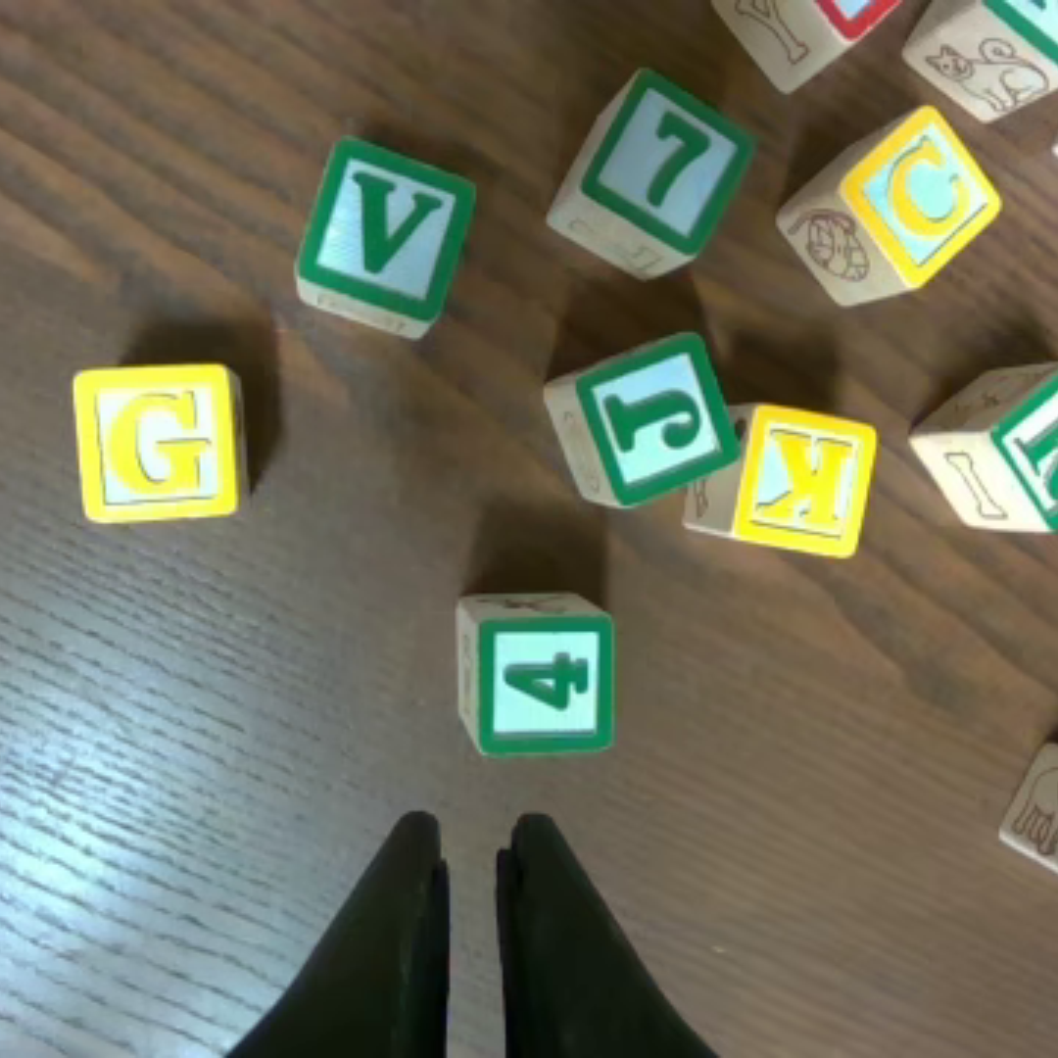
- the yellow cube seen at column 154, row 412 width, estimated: 31 mm
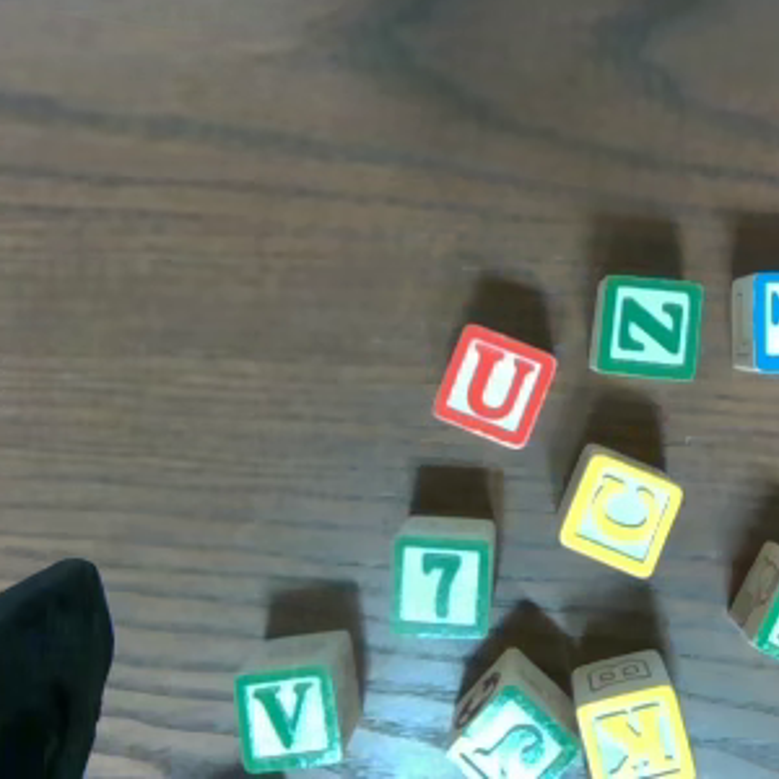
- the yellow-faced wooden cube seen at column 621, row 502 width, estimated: 32 mm
